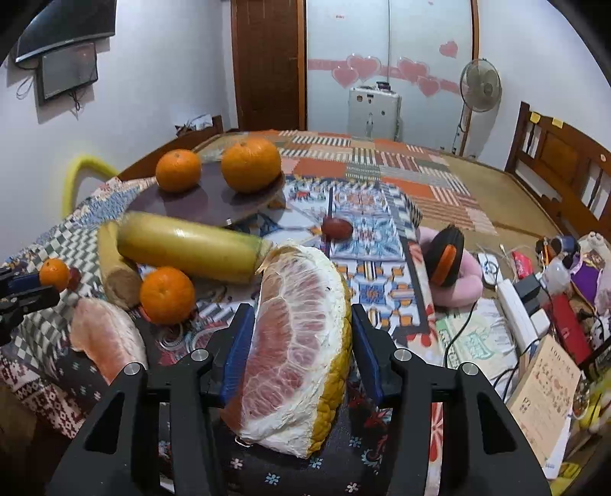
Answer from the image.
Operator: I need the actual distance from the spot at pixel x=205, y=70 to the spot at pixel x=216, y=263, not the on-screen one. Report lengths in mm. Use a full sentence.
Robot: distance from the spot at pixel x=205, y=70 to the spot at pixel x=216, y=263 is roughly 2599 mm
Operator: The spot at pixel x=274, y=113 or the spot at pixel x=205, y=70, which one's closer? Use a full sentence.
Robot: Checking the spot at pixel x=205, y=70 against the spot at pixel x=274, y=113, the one with less depth is the spot at pixel x=205, y=70.
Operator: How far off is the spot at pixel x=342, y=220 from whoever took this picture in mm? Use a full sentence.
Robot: In this image, the depth of the spot at pixel x=342, y=220 is roughly 202 mm.
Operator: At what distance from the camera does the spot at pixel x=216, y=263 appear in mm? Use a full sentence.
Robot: Along the camera's viewing axis, the spot at pixel x=216, y=263 is 145 mm out.
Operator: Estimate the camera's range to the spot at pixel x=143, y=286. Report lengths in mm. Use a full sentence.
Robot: From the viewpoint of this photo, the spot at pixel x=143, y=286 is 122 mm away.
